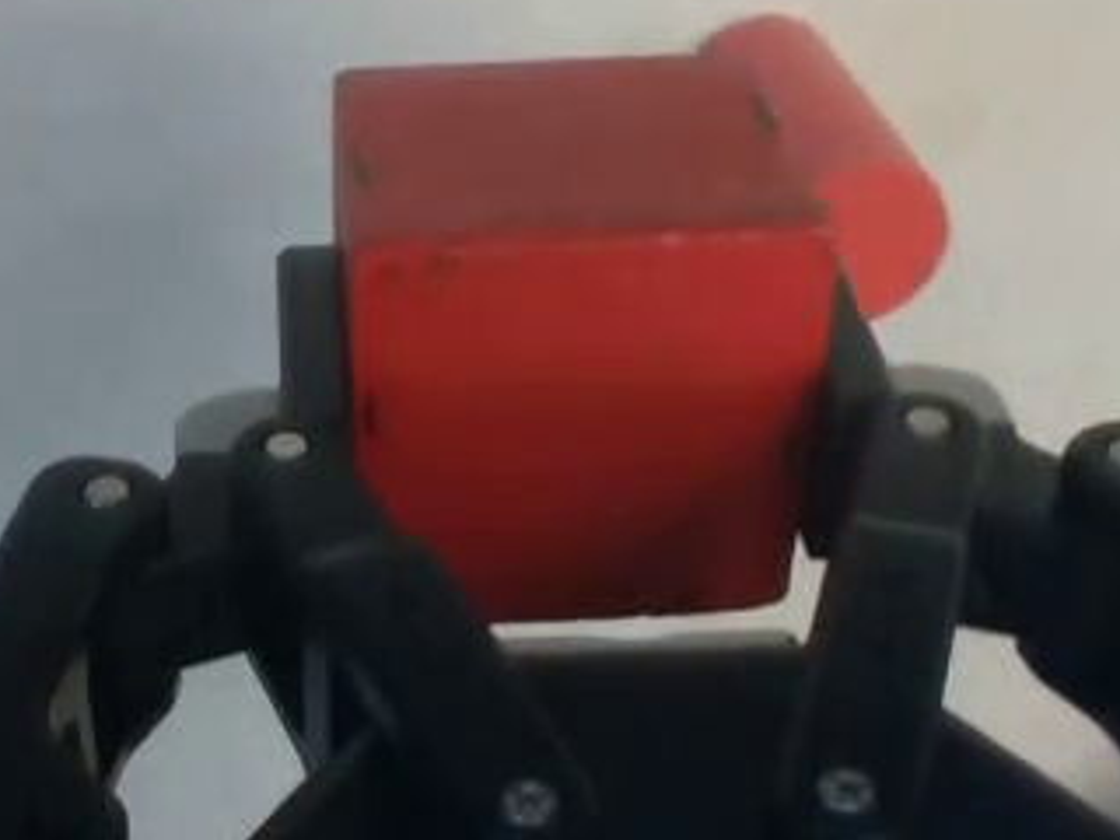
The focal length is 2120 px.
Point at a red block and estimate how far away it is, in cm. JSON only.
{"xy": [589, 250], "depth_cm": 18.5}
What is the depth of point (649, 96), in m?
0.211
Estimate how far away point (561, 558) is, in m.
0.205
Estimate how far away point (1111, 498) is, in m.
0.177
